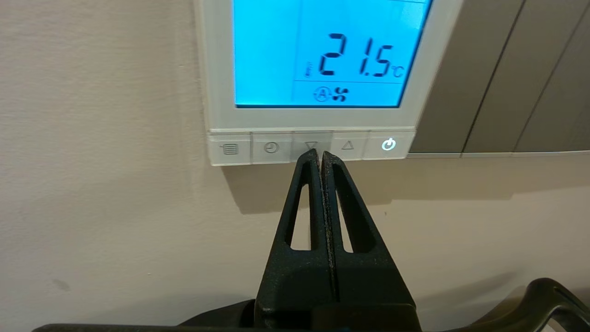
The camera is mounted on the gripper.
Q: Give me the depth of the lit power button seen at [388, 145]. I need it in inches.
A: Somewhere near 5.0 inches.
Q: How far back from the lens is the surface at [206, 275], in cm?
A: Estimated at 18.3 centimetres.
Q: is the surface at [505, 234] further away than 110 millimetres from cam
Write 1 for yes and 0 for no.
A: 1
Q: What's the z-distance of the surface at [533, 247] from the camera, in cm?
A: Looks like 23.9 centimetres.
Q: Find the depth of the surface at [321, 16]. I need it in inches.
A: It's about 3.7 inches away.
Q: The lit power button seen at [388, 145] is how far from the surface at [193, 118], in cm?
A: 8.2 centimetres
